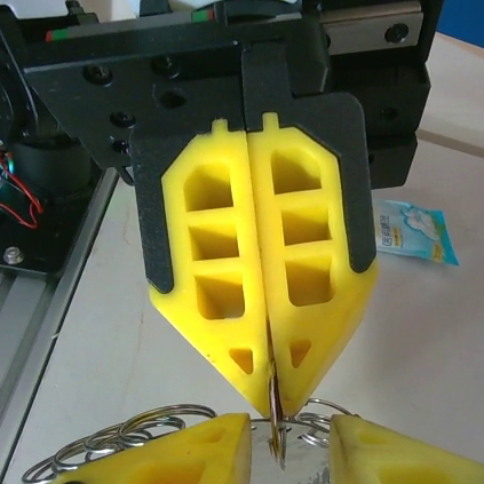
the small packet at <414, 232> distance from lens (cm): 48
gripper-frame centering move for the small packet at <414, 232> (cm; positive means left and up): [-13, -11]
